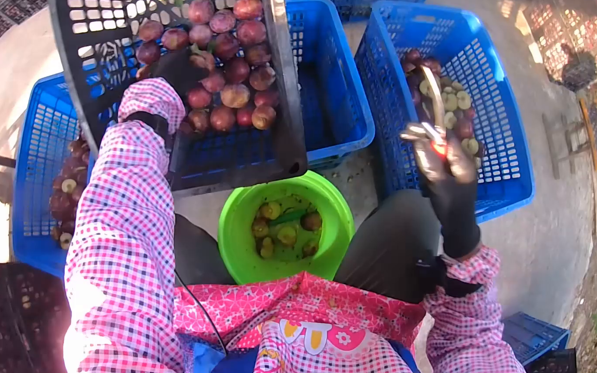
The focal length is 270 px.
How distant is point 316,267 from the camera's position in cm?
71.1

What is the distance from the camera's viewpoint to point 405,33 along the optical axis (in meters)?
0.627

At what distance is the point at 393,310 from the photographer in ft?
1.211

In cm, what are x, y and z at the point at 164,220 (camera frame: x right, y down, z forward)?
(-15.1, 4.0, 27.7)

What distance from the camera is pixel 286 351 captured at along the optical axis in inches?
9.62

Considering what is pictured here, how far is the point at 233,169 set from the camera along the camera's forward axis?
18.11 inches

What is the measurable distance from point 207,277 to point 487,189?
0.790 metres

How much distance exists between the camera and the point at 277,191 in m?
0.734

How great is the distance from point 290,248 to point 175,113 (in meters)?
0.507

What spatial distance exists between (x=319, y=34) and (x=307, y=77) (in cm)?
17.1

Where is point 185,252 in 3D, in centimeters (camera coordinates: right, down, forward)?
(-21.1, 12.6, 46.6)

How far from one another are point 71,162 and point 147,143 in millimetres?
697

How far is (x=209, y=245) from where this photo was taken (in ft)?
1.685

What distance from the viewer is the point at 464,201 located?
26.5 centimetres

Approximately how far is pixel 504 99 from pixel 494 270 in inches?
21.09

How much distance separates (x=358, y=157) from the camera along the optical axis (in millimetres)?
777

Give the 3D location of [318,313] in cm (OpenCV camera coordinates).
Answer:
(3.5, 20.6, 40.2)

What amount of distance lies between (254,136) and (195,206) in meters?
0.345
